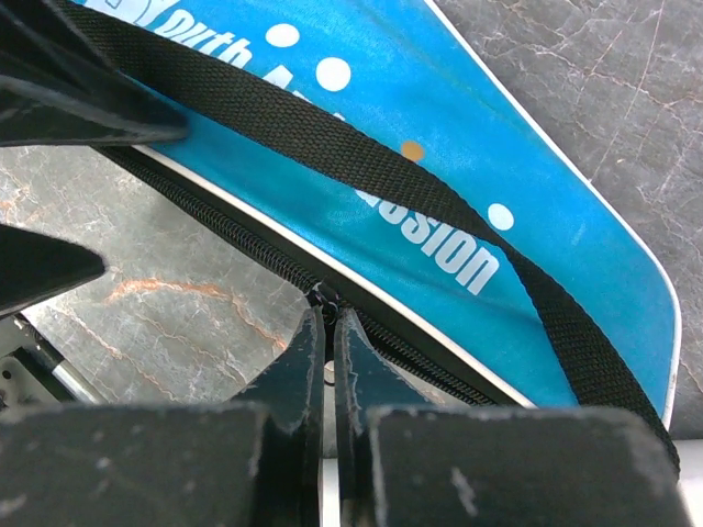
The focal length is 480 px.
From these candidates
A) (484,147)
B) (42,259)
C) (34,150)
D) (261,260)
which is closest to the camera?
(261,260)

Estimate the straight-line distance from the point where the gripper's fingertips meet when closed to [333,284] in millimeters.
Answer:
11

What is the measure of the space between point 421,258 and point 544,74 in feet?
0.42

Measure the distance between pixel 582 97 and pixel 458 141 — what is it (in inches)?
2.89

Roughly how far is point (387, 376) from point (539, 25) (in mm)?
201

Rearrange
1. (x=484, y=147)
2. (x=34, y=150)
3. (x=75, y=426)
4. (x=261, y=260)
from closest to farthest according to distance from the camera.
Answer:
(x=75, y=426) < (x=261, y=260) < (x=484, y=147) < (x=34, y=150)

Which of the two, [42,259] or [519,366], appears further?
[42,259]

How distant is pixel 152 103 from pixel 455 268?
0.11m

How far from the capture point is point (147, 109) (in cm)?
14.9

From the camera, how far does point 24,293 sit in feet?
0.55

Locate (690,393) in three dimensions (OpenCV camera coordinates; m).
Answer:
(0.178, 0.068, 0.253)

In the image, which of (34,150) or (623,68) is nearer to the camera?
(623,68)

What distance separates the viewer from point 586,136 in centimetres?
23.0

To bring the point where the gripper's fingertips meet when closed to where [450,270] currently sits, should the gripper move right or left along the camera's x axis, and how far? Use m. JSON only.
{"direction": "right", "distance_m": 0.040}

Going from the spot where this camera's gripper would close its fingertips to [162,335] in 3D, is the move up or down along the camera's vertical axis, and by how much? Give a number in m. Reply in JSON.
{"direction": "down", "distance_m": 0.026}

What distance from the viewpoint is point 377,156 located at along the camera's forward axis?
151 millimetres

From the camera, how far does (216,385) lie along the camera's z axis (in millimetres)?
286

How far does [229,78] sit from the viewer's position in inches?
5.85

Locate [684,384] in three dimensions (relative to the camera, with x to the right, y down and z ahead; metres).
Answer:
(0.175, 0.064, 0.252)

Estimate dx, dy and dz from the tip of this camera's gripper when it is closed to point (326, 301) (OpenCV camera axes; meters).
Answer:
(-0.001, -0.006, -0.003)

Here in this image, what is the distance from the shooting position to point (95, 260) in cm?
19.9

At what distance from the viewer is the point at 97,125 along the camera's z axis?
0.420 ft

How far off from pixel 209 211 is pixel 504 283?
0.10 m

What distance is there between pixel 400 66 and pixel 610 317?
138 millimetres

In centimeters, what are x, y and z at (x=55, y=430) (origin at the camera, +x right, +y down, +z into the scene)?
(-2.1, 1.2, 3.3)

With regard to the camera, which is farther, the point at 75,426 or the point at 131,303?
the point at 131,303

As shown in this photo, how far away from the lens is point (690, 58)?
218 mm
